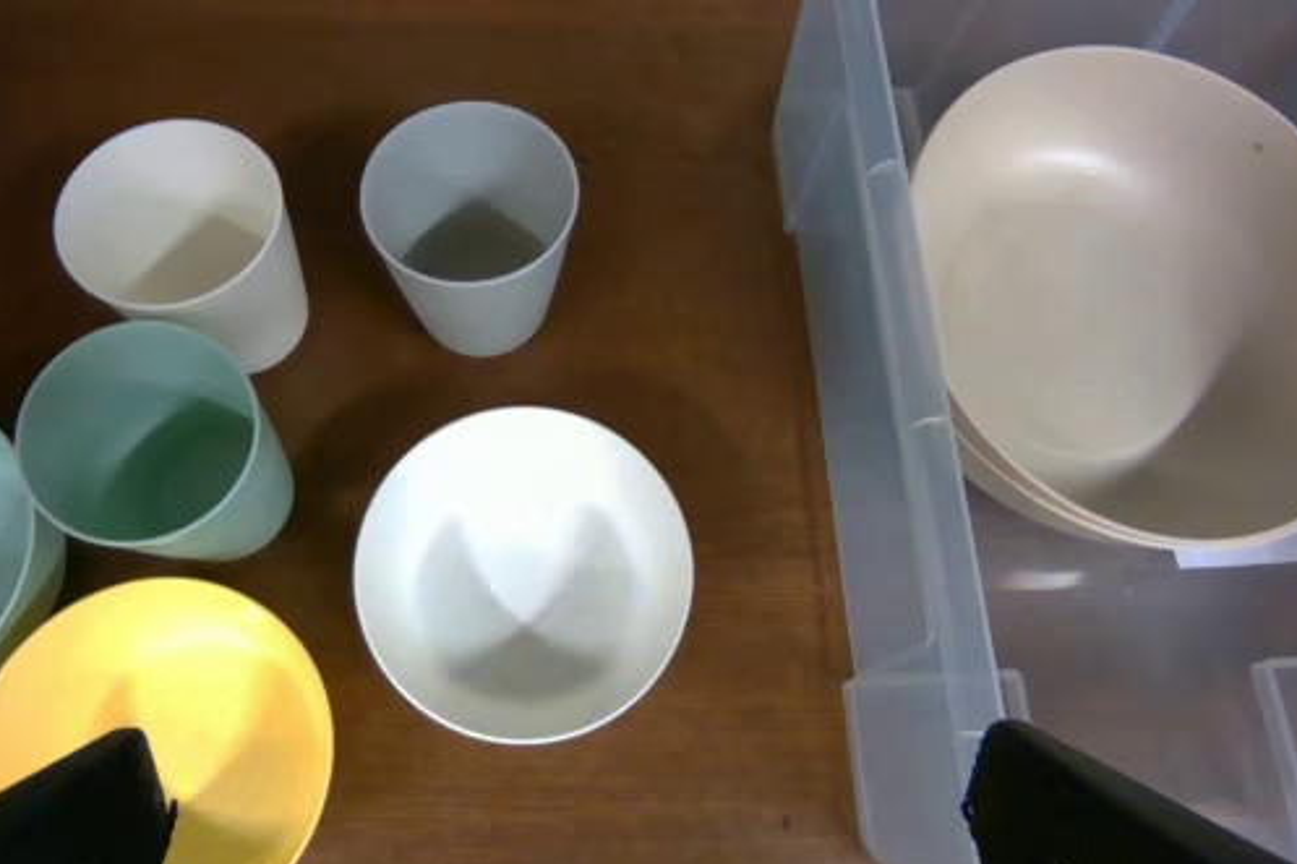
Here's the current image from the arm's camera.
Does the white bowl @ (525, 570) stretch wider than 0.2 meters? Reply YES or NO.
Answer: NO.
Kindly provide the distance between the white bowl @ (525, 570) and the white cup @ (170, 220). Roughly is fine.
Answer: 0.20 meters.
